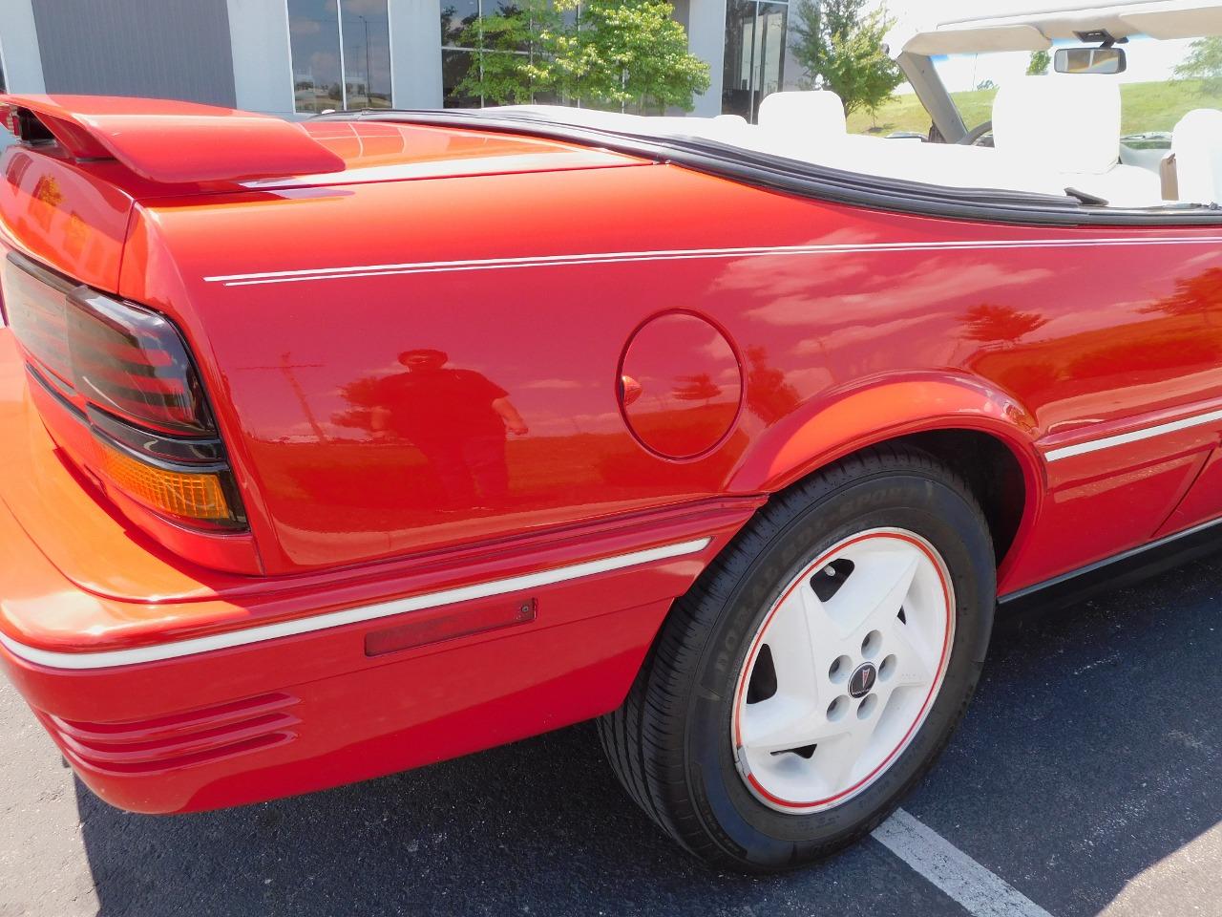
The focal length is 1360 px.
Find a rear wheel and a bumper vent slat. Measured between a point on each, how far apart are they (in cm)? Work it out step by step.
Rear wheel: pixel (812, 664), depth: about 177.9 cm
Bumper vent slat: pixel (179, 736), depth: about 142.5 cm
Offset across the image: about 72.0 cm
Depth offset = 177.9 - 142.5 = 35.4 cm
Total distance = sqrt(offset across the image^2 + depth offset^2) = sqrt(72.0^2 + 35.4^2) = 80.2 cm
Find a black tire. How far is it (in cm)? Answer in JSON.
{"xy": [724, 629], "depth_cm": 165.2}
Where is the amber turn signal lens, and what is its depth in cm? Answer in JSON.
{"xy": [166, 487], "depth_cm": 143.5}
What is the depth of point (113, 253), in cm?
143.4
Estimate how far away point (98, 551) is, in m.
1.494
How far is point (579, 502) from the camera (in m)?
1.519
